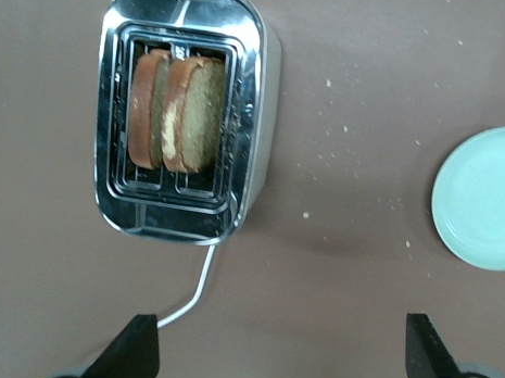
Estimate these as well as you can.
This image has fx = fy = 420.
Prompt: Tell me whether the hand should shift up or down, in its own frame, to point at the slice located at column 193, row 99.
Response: up

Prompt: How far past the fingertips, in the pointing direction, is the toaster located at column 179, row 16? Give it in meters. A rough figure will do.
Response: 0.23

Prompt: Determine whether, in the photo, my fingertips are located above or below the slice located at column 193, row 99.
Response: below

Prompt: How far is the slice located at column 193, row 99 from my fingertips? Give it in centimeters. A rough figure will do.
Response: 25

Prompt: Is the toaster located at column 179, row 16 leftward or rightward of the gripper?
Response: left

